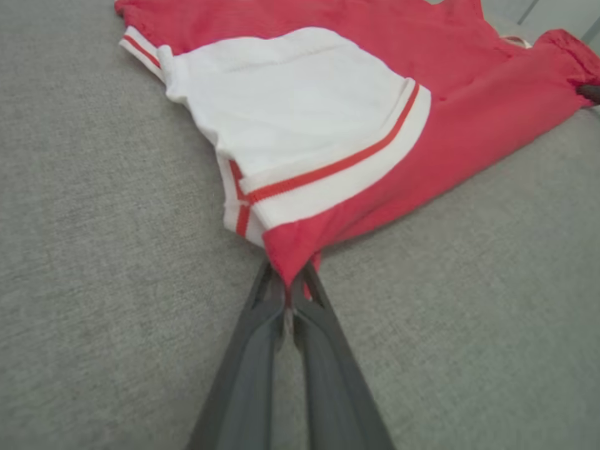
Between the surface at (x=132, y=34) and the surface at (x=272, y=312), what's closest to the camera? surface at (x=272, y=312)
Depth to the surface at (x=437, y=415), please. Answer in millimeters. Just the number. 110
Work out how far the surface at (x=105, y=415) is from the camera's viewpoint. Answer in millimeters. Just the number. 80
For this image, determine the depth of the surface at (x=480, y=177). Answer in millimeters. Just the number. 193
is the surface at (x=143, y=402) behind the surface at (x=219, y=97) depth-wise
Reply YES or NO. NO
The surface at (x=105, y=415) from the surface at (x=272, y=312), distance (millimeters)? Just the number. 58
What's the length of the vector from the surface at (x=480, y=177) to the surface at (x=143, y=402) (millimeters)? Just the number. 210
